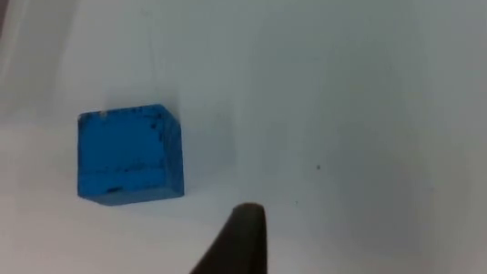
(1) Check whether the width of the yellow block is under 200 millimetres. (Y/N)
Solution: Not in the image.
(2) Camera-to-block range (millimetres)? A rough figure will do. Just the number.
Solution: 320
